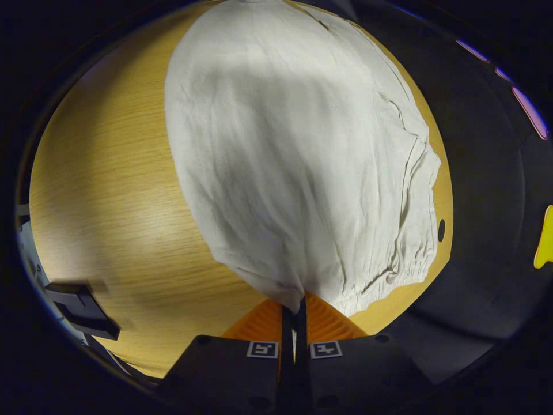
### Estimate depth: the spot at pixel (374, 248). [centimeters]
about 17.2 cm

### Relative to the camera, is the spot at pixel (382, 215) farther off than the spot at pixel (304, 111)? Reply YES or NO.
YES

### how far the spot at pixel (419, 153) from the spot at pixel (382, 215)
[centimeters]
about 15.4 cm

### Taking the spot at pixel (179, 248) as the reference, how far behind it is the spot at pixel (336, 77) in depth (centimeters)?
about 3.8 cm

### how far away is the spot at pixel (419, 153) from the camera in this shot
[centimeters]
about 20.9 cm

